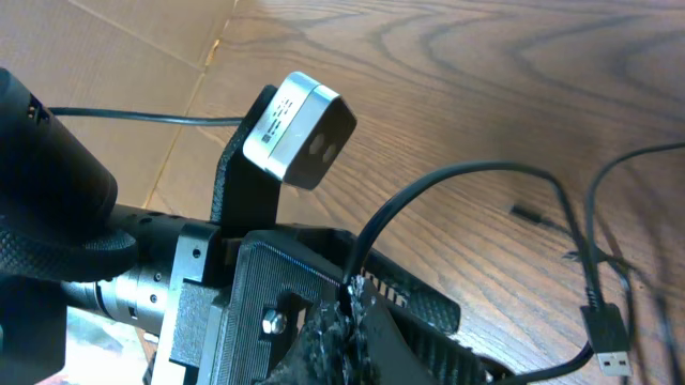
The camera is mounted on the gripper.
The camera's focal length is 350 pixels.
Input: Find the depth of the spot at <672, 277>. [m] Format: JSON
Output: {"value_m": 0.236}
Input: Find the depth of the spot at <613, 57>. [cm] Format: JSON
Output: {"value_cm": 29.1}
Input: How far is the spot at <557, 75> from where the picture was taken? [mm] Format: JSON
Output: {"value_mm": 317}
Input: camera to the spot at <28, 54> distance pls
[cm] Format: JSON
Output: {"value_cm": 66.0}
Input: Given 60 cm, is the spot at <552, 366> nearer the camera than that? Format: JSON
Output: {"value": true}
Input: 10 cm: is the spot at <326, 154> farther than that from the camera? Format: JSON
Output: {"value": true}
